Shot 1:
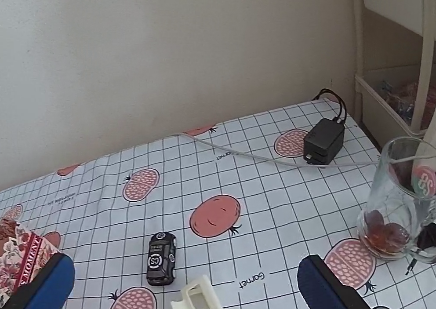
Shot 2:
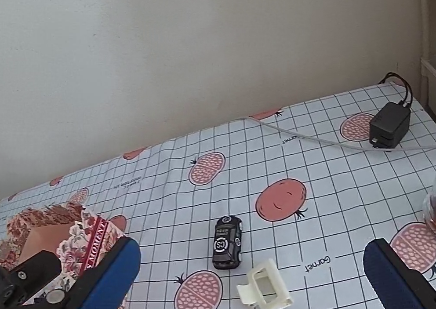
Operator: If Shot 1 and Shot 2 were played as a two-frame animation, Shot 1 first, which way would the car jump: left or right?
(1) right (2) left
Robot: (1) right
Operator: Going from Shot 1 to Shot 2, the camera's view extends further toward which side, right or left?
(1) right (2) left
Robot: (2) left
